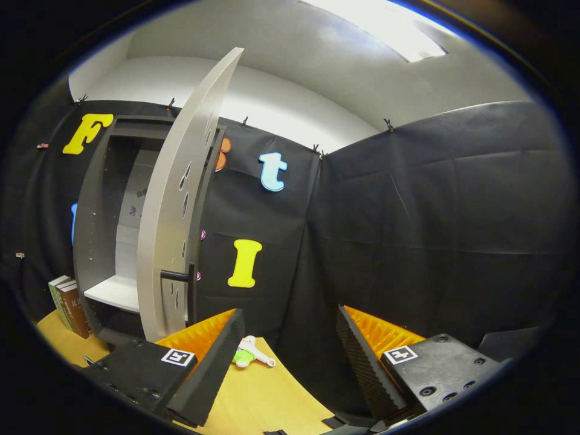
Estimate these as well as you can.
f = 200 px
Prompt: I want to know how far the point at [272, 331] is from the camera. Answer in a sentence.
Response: The depth at the point at [272, 331] is 1121 mm.

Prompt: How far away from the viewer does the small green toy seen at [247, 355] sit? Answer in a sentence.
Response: Along the camera's viewing axis, the small green toy seen at [247, 355] is 533 mm out.

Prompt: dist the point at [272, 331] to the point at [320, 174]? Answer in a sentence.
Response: The segment joining the point at [272, 331] and the point at [320, 174] has a length of 1287 mm.

